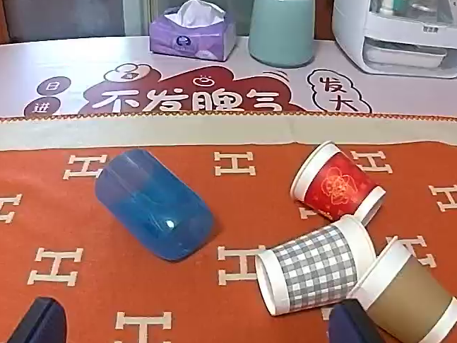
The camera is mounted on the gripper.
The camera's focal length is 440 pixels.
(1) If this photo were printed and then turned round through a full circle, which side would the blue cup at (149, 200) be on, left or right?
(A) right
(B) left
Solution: B
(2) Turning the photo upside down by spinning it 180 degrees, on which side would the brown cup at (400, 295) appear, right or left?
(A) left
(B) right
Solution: A
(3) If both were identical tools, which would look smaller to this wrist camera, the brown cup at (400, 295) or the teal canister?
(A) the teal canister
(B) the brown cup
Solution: A
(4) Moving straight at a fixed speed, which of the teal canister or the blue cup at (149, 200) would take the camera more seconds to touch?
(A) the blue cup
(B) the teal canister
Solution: B
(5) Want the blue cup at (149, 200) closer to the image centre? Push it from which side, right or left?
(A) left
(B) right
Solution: A
